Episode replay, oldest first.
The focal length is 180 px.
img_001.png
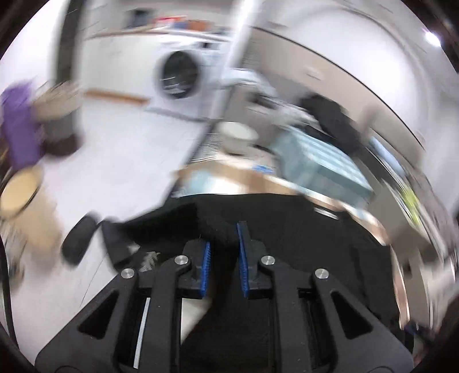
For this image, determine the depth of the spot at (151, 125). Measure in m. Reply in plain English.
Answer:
1.84 metres.
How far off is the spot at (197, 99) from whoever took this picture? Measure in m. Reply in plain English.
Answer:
1.94 metres or so.
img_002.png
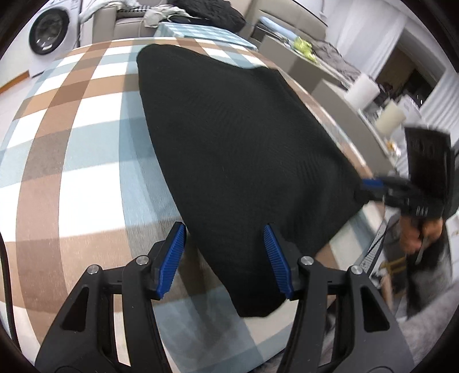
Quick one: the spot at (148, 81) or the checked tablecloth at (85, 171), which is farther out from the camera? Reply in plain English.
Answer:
The spot at (148, 81) is more distant.
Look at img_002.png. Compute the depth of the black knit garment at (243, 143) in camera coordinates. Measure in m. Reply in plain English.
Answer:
About 0.18 metres.
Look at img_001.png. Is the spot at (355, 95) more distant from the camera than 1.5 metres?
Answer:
Yes
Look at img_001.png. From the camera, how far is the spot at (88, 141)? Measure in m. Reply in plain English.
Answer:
Roughly 1.32 metres.
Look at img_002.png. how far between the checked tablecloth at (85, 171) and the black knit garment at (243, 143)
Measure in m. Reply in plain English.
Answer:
Around 0.17 metres, point to point.
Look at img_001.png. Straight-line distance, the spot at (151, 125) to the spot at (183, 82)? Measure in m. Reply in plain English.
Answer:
Best guess: 0.63 metres.
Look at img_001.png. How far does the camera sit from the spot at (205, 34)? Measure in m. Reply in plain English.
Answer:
It's about 1.41 metres away.
